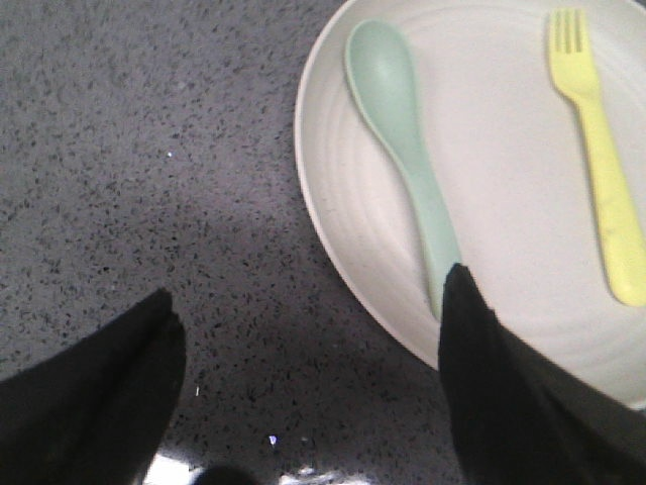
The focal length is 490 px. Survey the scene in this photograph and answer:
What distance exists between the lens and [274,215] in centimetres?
22.9

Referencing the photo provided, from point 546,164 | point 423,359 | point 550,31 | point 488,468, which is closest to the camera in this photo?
point 488,468

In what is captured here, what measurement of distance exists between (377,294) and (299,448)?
0.069 metres

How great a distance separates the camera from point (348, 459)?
20.1 centimetres

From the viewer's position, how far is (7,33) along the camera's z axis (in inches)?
9.47

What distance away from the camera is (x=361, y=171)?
0.796 feet

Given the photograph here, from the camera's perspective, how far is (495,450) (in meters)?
0.083

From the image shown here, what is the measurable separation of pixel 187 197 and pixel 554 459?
0.189 m

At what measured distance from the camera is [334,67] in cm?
24.2

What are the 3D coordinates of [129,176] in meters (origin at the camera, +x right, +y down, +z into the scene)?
(-0.088, -0.020, 0.226)

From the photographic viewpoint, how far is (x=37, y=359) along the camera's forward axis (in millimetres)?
197

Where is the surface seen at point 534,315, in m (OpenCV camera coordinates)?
(0.098, 0.044, 0.232)

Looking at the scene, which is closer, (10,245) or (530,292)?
(10,245)

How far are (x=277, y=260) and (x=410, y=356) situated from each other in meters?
0.072

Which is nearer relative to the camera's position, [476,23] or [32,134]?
[32,134]

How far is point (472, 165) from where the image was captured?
252 millimetres

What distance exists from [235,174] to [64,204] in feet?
0.246

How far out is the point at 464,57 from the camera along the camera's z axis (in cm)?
27.4

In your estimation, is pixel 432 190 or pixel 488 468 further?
pixel 432 190

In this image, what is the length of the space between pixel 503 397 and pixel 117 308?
6.69 inches

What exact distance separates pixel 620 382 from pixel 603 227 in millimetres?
72

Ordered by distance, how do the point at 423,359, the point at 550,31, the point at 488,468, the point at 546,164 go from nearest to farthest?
the point at 488,468
the point at 423,359
the point at 546,164
the point at 550,31

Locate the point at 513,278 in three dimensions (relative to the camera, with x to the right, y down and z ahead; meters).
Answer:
(0.090, 0.028, 0.236)
